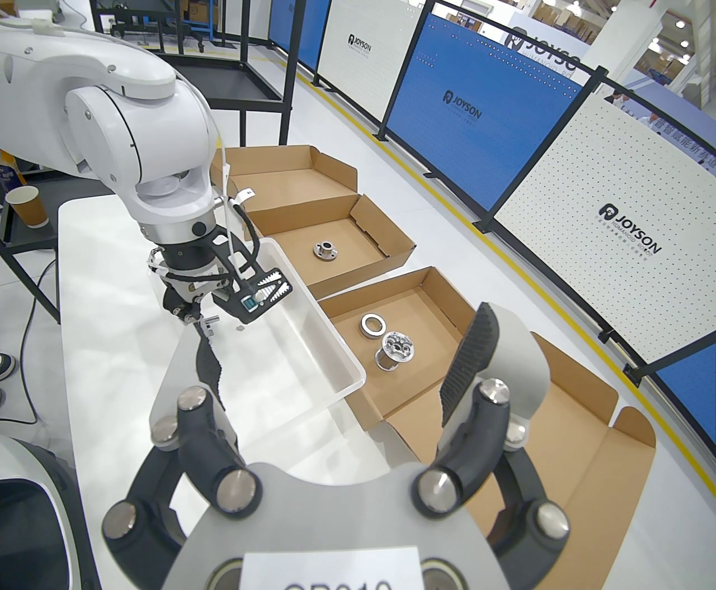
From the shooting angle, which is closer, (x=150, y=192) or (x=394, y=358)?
(x=150, y=192)

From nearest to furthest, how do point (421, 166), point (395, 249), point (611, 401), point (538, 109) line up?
point (611, 401)
point (395, 249)
point (538, 109)
point (421, 166)

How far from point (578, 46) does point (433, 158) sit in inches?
40.74

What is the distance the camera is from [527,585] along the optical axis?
0.052m

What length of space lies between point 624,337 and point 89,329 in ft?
7.093

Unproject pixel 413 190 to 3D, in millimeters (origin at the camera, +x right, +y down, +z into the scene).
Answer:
(424, -731, 1882)

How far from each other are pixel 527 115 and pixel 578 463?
1.881m

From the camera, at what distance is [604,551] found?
250mm

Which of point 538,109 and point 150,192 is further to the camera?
point 538,109

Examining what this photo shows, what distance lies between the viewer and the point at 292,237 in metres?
0.595

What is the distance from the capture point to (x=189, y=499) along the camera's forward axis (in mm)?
297

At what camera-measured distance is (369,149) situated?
2117 mm

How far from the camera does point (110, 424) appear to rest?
316mm

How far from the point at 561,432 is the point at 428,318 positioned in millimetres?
276

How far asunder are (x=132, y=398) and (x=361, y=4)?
10.387 feet

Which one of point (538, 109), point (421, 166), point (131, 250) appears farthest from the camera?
point (421, 166)

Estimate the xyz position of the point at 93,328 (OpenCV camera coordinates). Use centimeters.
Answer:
(-37.7, 4.8, 37.4)

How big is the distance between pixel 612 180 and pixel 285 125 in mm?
1645

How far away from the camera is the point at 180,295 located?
1.066 ft

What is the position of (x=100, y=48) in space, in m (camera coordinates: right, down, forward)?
(-0.177, -0.174, 0.164)

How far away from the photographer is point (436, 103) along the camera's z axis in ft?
6.156

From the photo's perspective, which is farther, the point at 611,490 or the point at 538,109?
the point at 538,109

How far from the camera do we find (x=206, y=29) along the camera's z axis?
8.340ft
